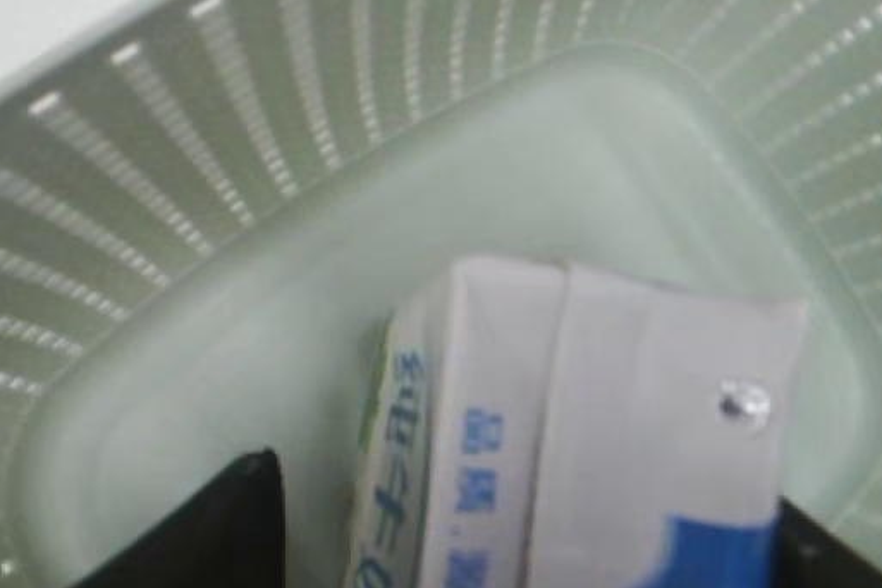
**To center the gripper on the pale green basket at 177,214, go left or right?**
Hmm, left.

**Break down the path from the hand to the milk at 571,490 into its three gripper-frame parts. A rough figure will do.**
I'd say 7 mm to the right, 27 mm up and 33 mm back.

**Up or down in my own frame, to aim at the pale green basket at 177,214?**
Move up in the image.

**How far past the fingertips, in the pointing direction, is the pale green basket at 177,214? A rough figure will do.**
50 mm along the approach axis.

